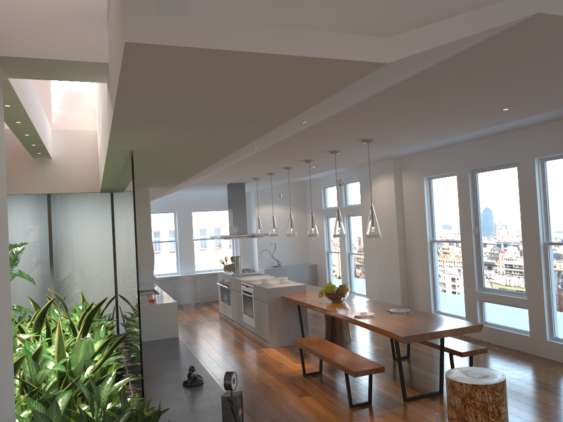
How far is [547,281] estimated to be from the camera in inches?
224

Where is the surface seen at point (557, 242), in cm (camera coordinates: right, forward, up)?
(317, 560, -36)

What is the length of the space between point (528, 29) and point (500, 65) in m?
0.50

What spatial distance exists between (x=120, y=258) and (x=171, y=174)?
108cm

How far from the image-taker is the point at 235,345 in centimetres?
704

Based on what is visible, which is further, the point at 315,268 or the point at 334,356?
the point at 315,268

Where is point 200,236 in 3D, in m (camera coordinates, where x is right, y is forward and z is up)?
(-1.91, 11.57, -0.59)

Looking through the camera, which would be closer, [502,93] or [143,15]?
[143,15]

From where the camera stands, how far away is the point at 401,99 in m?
3.30

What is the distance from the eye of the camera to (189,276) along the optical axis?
1130cm

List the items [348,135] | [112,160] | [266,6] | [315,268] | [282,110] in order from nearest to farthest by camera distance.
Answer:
[266,6] → [282,110] → [112,160] → [348,135] → [315,268]

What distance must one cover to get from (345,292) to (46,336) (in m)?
3.33

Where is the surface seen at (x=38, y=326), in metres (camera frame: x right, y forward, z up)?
(-2.46, 4.94, -1.17)

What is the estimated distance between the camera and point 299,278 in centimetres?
1124

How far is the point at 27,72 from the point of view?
251 cm

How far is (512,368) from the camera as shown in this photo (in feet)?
17.6

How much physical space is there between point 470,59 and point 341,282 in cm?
832

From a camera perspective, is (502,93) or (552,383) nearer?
(502,93)

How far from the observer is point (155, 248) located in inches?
439

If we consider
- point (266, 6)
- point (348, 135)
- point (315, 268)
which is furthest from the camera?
point (315, 268)

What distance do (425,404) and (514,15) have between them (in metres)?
3.63

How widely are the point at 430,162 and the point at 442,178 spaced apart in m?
0.30

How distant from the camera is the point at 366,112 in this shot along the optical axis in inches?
144
